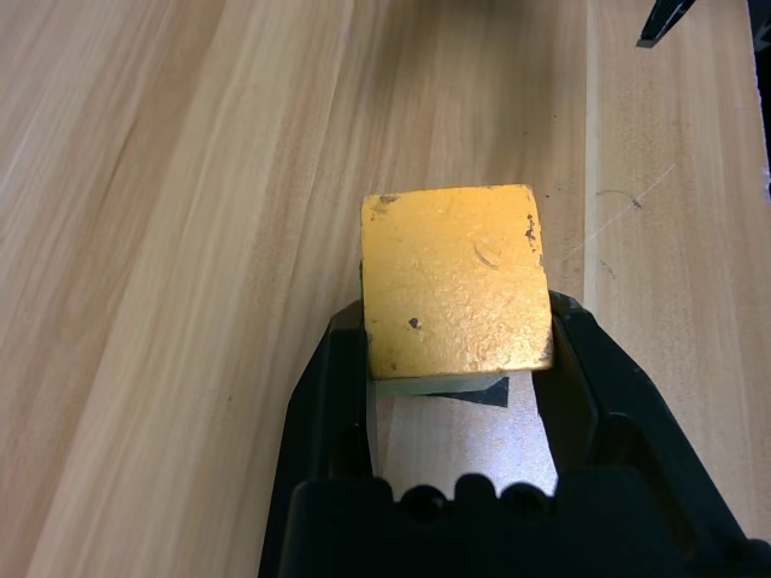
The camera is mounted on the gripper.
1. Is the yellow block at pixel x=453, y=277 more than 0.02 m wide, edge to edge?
Yes
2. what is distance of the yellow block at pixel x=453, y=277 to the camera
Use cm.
Approx. 10.9 cm
